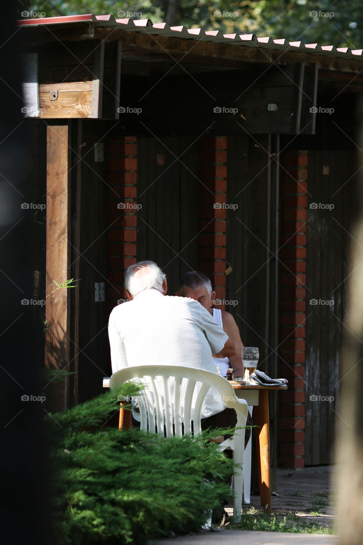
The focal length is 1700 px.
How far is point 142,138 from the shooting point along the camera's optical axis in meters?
14.0

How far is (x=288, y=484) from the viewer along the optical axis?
1381 cm

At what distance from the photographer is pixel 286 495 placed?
1251cm

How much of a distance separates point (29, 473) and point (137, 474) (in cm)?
516

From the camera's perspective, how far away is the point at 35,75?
478 cm

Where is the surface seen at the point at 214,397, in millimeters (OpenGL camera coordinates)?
(183, -701, -9491)

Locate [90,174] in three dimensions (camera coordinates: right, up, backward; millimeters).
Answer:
(-716, 773, -13333)

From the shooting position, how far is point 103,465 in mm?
7075

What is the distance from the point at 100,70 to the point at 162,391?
2.04 m

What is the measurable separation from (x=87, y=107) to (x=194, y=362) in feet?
5.75

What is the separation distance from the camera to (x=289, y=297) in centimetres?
1553

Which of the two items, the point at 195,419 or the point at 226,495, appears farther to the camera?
the point at 195,419

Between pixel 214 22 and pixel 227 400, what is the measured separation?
30.3 metres

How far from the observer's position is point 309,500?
39.7 feet

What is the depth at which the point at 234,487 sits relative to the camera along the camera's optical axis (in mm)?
9849

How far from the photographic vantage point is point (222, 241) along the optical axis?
14.6 metres

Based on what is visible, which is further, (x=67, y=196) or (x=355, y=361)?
(x=67, y=196)

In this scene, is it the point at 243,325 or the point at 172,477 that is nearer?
the point at 172,477

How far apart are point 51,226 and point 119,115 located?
2.45 m

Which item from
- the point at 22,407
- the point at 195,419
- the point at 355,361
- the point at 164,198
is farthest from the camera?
the point at 164,198

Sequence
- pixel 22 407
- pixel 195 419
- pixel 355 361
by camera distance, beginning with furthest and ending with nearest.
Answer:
pixel 195 419
pixel 355 361
pixel 22 407

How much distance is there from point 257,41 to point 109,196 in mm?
2997

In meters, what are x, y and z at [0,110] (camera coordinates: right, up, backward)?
(-0.21, 0.19, -2.02)
